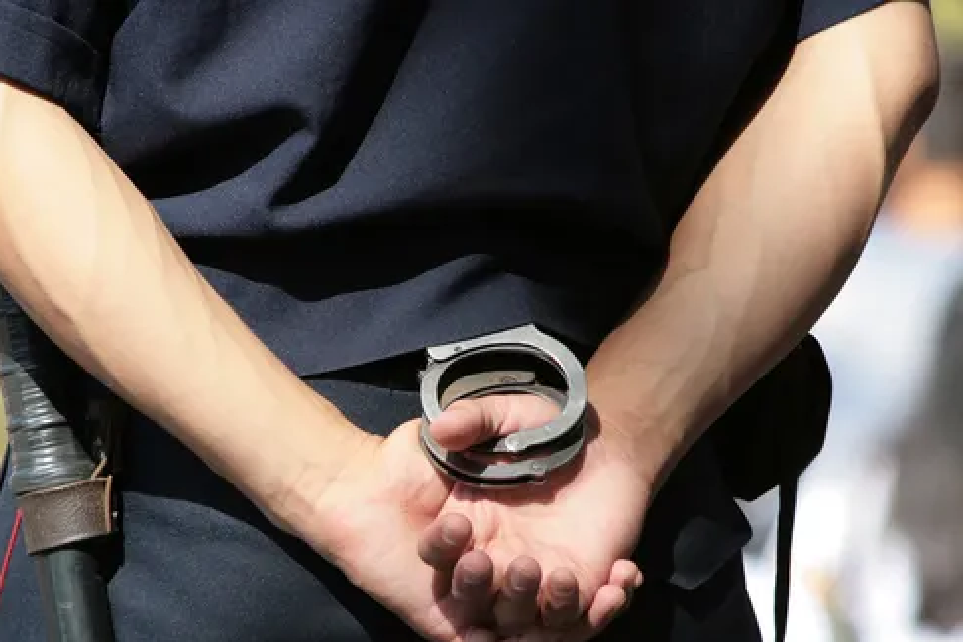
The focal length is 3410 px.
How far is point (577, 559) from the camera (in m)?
1.402
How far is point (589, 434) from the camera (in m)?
1.435
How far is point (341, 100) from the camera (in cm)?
143.3
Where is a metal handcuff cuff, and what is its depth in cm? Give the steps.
Pixel: (506, 377)
Endpoints: (427, 365), (583, 440)
Span in the image = √((583 - 427)² + (440 - 365)²) = 173 px
Actual span ≈ 7.3 cm
Distance from the camera = focal length · actual span / span in the image = 3410 · 7.3 / 173 = 143.9 cm
